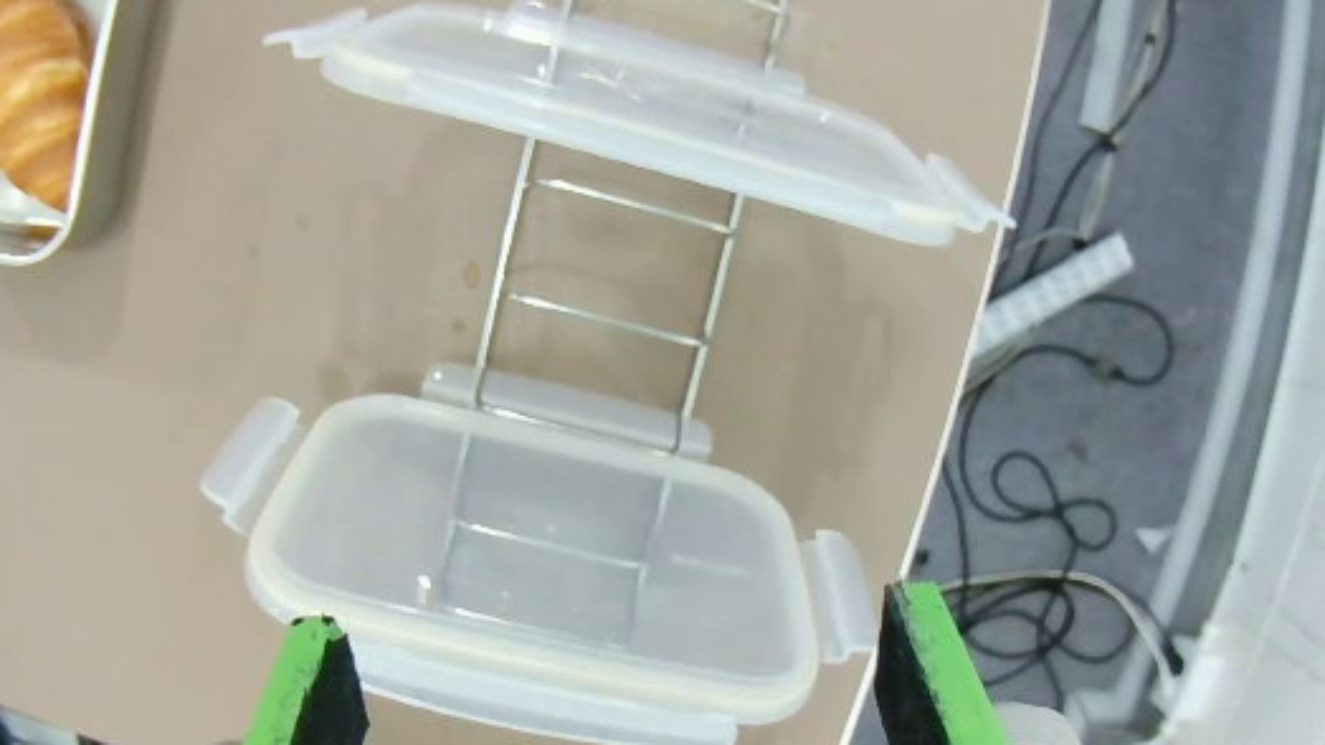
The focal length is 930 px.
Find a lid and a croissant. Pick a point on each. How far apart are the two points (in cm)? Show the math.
Lid: at (472, 541), depth ≈ 30.2 cm
Croissant: at (21, 72), depth ≈ 31.0 cm
Gap across the image ≈ 27.9 cm
Depth gap = 31.0 - 30.2 = 0.8 cm
Total distance = √(gap across the image² + depth gap²) = √(27.9² + 0.8²) = 27.9 cm
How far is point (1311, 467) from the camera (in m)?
1.201
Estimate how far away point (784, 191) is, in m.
0.218
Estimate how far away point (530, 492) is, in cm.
34.0
